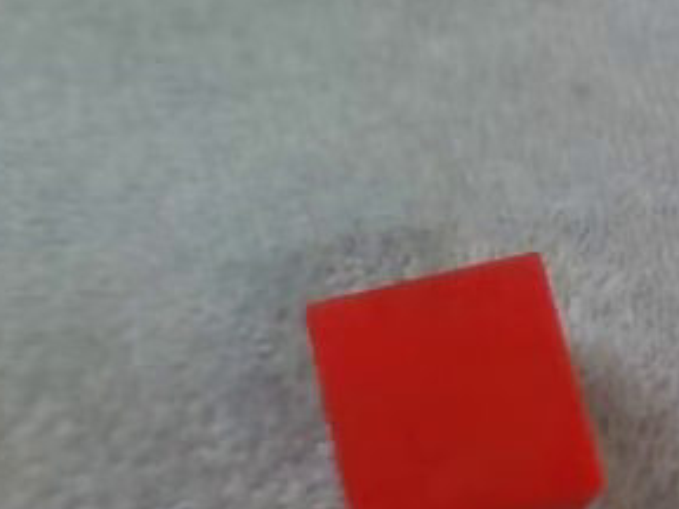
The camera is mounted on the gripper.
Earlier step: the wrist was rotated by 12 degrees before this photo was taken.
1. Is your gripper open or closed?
I can't tell, because no gripper fingers are visible in this view.
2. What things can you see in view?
A red cube, a greyish fuzzy surface
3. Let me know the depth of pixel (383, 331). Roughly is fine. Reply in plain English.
I'd estimate 196 mm.
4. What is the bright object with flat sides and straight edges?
It looks like a red cube or block.
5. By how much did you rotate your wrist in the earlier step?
I rotated my wrist by 12 degrees.
